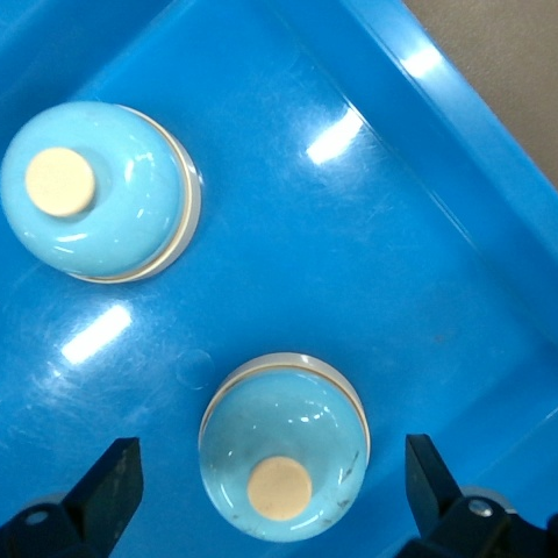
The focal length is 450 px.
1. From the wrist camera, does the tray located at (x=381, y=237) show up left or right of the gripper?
I'm going with right.
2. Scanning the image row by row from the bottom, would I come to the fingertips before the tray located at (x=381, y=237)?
Yes.
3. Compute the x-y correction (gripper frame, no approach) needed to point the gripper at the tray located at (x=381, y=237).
Move the gripper 1.6 in to the right and 2.9 in up.
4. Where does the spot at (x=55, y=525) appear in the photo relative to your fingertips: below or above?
In the photo, the spot at (x=55, y=525) is below the fingertips.
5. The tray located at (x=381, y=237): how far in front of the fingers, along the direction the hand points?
Approx. 0.7 in.
